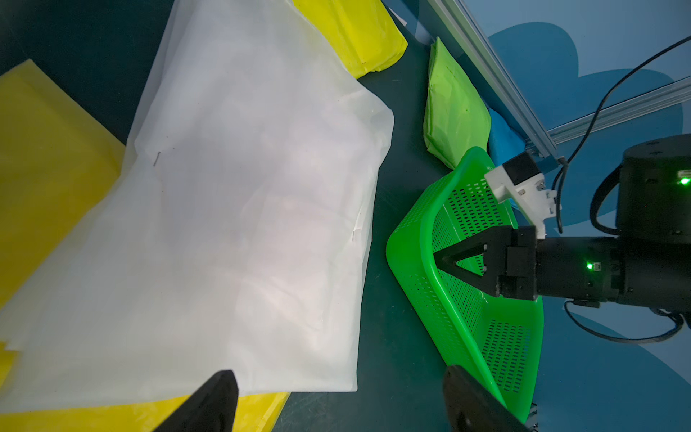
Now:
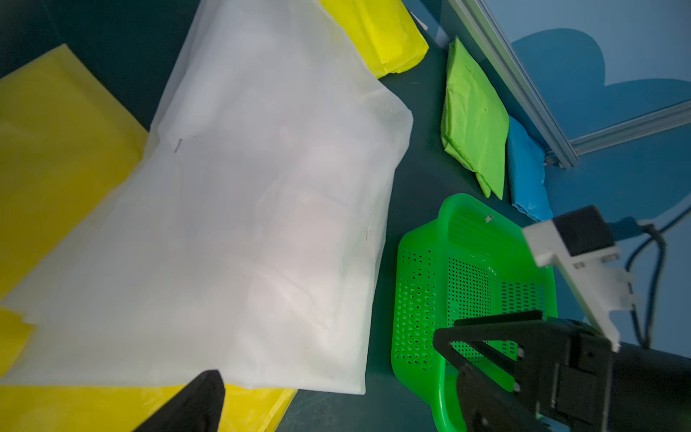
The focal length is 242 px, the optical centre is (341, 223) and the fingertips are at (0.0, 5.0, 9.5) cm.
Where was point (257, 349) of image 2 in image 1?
[248, 356]
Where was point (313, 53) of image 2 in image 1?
[290, 57]
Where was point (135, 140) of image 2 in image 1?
[113, 157]
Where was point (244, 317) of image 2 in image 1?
[234, 326]
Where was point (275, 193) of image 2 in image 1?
[259, 202]
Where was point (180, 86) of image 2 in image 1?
[156, 96]
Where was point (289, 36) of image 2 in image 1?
[265, 40]
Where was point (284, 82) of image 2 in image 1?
[262, 88]
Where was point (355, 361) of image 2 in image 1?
[346, 359]
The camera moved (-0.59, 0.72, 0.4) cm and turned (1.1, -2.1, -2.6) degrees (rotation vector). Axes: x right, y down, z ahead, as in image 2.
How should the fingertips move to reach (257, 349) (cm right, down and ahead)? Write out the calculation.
Match in image 1: (248, 356)
Lens distortion: small
Corrected for the turn = (248, 356) rotated by (-1.1, 2.1, 2.6) degrees = (251, 356)
Shift in y = 356 - 349 = 7 px, too small to triangulate
Estimated depth: about 18.1 cm
Right of the camera: about -6.3 cm
Down from the camera: about 8.8 cm
From the fingertips = (right, down, depth) - fingertips = (-6.3, 8.8, 18.1) - (0.0, 5.0, 9.5) = (-6.3, 3.8, 8.6) cm
Between the fingers? no
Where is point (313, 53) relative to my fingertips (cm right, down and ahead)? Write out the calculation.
Match in image 1: (290, 57)
Lens distortion: small, but non-square pixels can throw off triangulation
Estimated depth: about 24.4 cm
Right of the camera: about -2.9 cm
Down from the camera: about -16.1 cm
From the fingertips = (right, down, depth) - fingertips = (-2.9, -16.1, 24.4) - (0.0, 5.0, 9.5) = (-2.9, -21.1, 14.9) cm
Between the fingers? no
